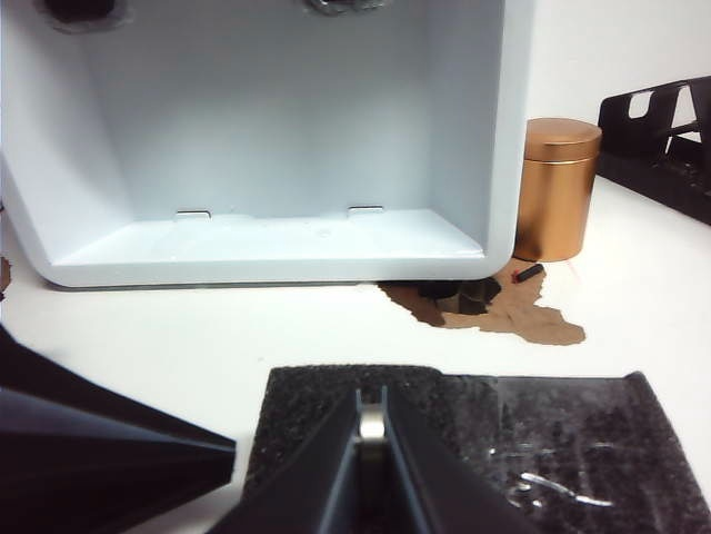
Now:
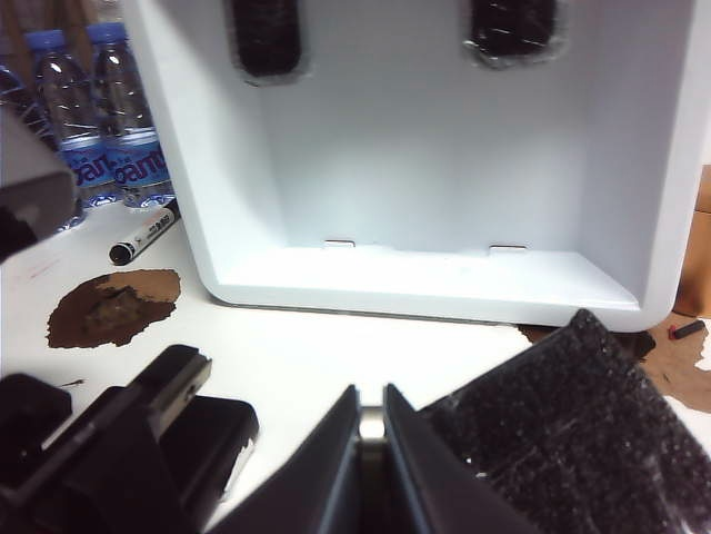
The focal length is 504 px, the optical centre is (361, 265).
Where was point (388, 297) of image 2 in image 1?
[247, 266]
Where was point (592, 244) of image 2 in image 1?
[441, 198]
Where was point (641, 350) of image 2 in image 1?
[489, 296]
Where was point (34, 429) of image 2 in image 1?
out of view
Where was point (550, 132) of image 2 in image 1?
[394, 87]
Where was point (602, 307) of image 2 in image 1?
[452, 257]
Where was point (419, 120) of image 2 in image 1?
[262, 75]
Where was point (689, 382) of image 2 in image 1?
[529, 318]
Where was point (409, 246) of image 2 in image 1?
[268, 212]
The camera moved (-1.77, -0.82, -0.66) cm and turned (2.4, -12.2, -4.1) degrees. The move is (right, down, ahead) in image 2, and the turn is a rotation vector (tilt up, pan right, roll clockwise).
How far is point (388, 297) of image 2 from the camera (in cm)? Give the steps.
Same point in image 1: (247, 266)
Lens distortion: small
Corrected for the turn = (247, 266) rotated by (-2.4, 12.2, 4.1) degrees = (356, 283)
Shift in x = 356 - 388 = -32 px
Pixels from centre = 356 - 361 = -5 px
Depth = (focal length * move right - pixels from centre * move ahead) / shift = (504 * (-1.77) - (-5) * (-0.66)) / (-32) = (-892.08 - 3.3) / (-32) = -895.38 / (-32) = 28.0 cm
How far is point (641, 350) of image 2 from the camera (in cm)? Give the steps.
Same point in image 1: (489, 296)
Lens distortion: small
Corrected for the turn = (489, 296) rotated by (-2.4, 12.2, 4.1) degrees = (609, 335)
Shift in x = 609 - 641 = -32 px
Pixels from centre = 609 - 361 = 248 px
Depth = (focal length * move right - pixels from centre * move ahead) / shift = (504 * (-1.77) - 248 * (-0.66)) / (-32) = (-892.08 - (-163.68)) / (-32) = -728.4 / (-32) = 22.8 cm
